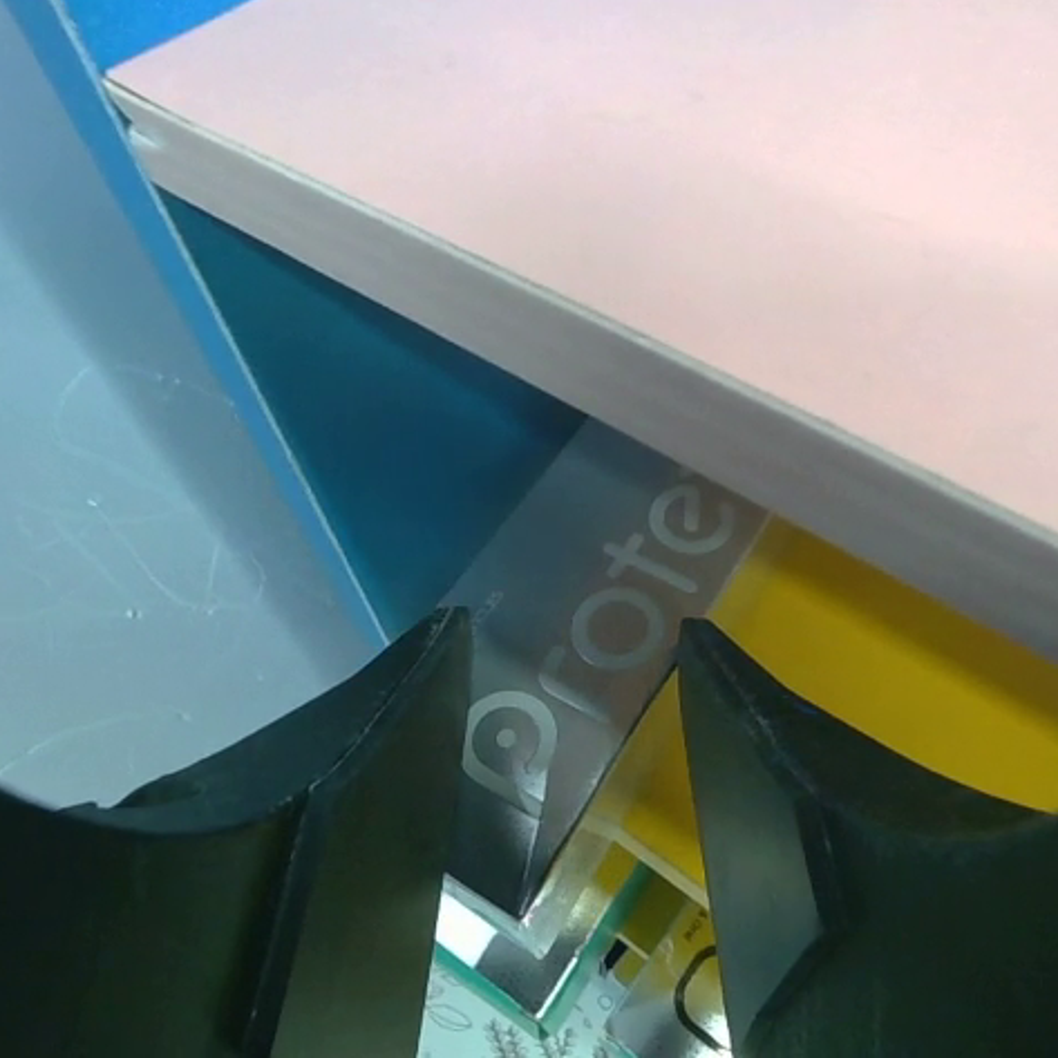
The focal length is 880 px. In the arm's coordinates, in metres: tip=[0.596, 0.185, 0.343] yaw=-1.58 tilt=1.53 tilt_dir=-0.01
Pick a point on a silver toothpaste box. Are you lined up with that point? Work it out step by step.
Silver toothpaste box: pixel (598, 634)
Spot straight below the gripper: (571, 635)
Error right in the picture ≈ 0.004 m
Error up in the picture ≈ 0.000 m
Picture right, in the arm's axes = (cos(yaw), sin(yaw)) = (cos(-1.58), sin(-1.58)) = (-0.009, -1.000)
Picture up, in the arm's axes = (-sin(yaw), cos(yaw)) = (1.000, -0.009)
Move = error right × picture right + error up × picture up = 0.004 × (-0.009, -1.000) + 0.000 × (1.000, -0.009) = (0.000, -0.004) m
Goal = tip + move = (0.596, 0.185) + (0.000, -0.004) = (0.596, 0.181) m
Length of the move = √(0.000² + (-0.004)²) = 0.004 m
Lined up (within 0.02 m)? 0.004 < 0.02, so yes
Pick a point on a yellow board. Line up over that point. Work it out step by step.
Yellow board: pixel (933, 701)
Spot straight below the gripper: (571, 635)
Error right in the picture ≈ 0.073 m
Error up in the picture ≈ 0.005 m (as if seen from straight overhead; perspective puts the point's pixel below the landing spot)
Picture right, in the arm's axes = (cos(yaw), sin(yaw)) = (cos(-1.58), sin(-1.58)) = (-0.009, -1.000)
Picture up, in the arm's axes = (-sin(yaw), cos(yaw)) = (1.000, -0.009)
Move = error right × picture right + error up × picture up = 0.073 × (-0.009, -1.000) + 0.005 × (1.000, -0.009) = (0.004, -0.073) m
Goal = tip + move = (0.596, 0.185) + (0.004, -0.073) = (0.600, 0.112) m
Length of the move = √(0.004² + (-0.073)²) = 0.073 m
Lined up before the move (within 0.02 m)? 0.073 ≥ 0.02, so no
